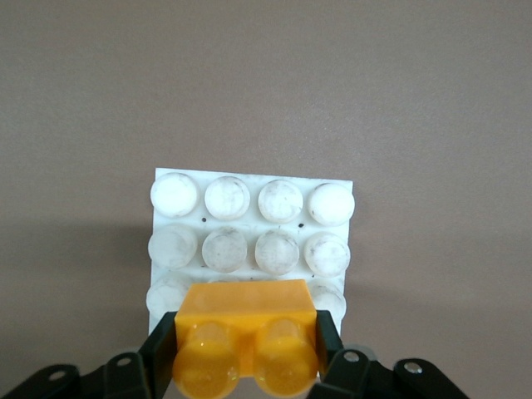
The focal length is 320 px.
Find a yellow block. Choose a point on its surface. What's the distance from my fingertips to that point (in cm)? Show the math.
Where the fingertips would meet: pixel (248, 324), depth ~ 16.4 cm
Yellow block: pixel (248, 328), depth ~ 13.6 cm
Forward = object depth - fingertip depth = 13.6 - 16.4 = -2.8 cm
Right of the fingertips ~ 0.2 cm
Down from the fingertips ~ -0.9 cm
Distance = sqrt(forward**2 + right**2 + down**2) = sqrt((-2.8)**2 + 0.2**2 + (-0.9)**2) = 2.9 cm
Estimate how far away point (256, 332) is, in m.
0.136
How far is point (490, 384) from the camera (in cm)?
22.1
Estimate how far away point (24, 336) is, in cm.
20.8
